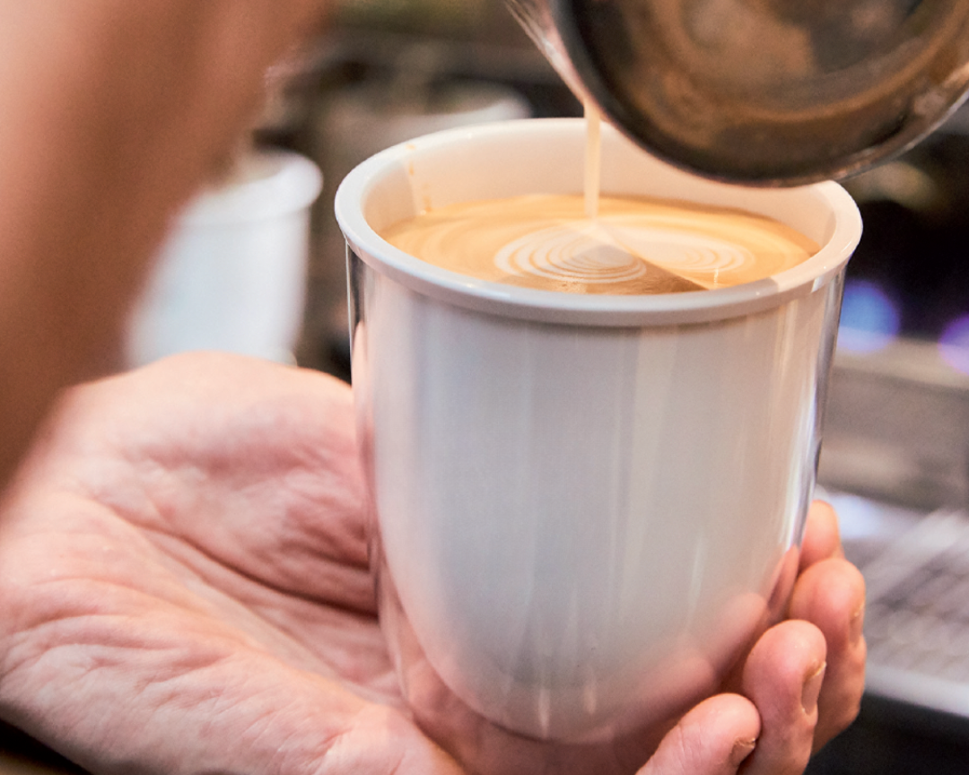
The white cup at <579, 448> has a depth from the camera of 24.1 cm.
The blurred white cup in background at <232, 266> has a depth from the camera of 50.0 cm.
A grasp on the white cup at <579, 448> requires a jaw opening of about 7.5 cm.
